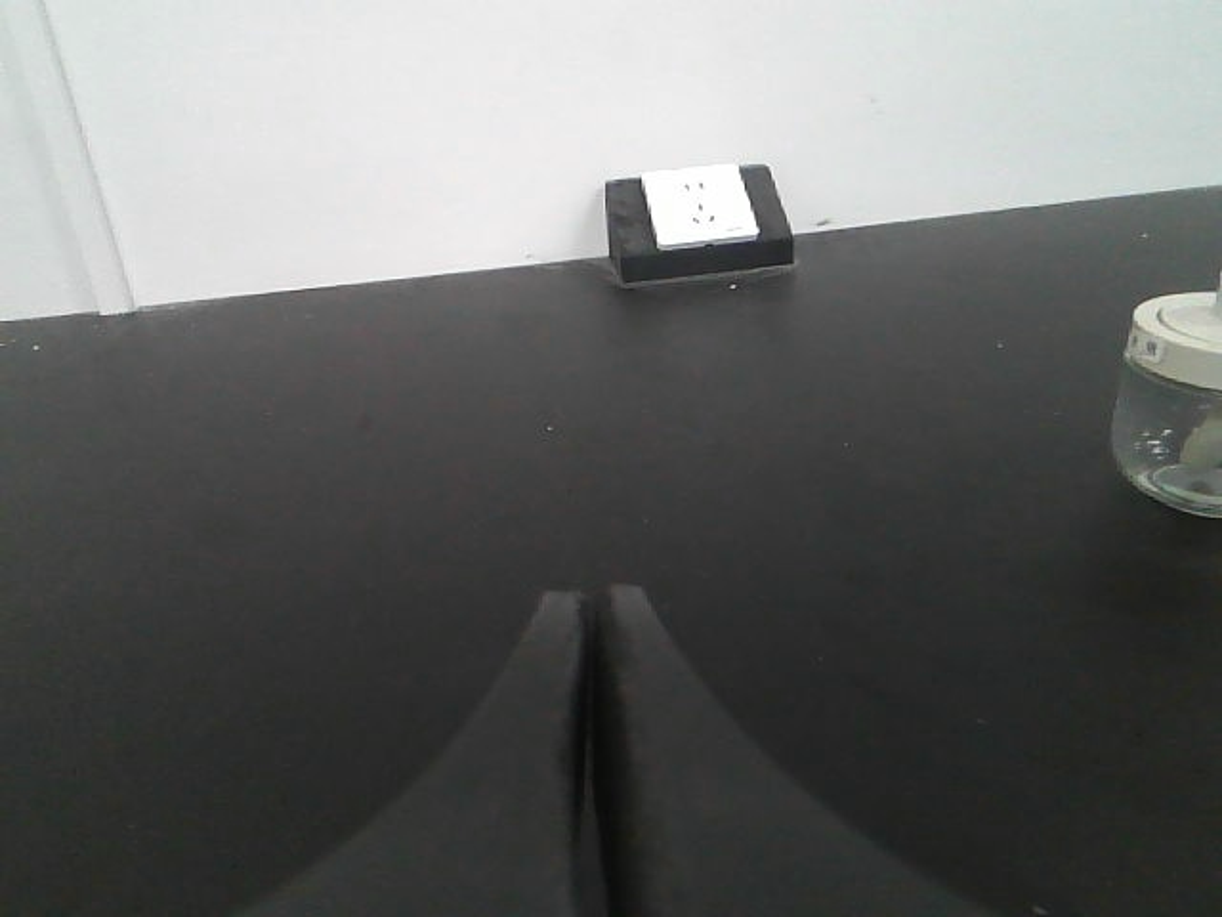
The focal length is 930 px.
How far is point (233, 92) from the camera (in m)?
0.77
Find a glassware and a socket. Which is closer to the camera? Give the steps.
Glassware: at (1179, 402), depth ≈ 38.6 cm
Socket: at (701, 218), depth ≈ 78.7 cm
Depths: 38.6 < 78.7
Closer: glassware
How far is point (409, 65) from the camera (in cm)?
77.5
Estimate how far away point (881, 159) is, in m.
0.85
